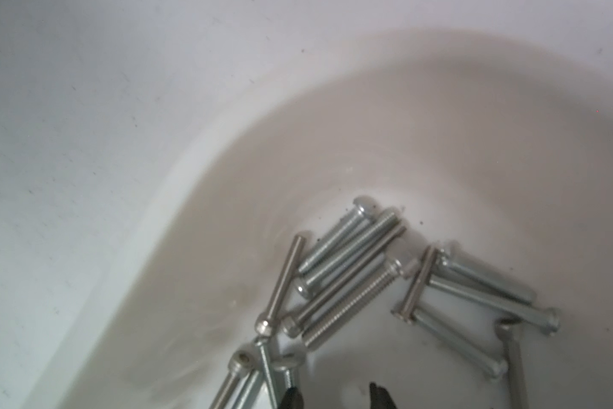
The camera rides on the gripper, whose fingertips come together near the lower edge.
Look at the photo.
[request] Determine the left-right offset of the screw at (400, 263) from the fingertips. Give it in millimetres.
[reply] 25 right
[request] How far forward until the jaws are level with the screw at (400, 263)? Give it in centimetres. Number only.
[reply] 2.7
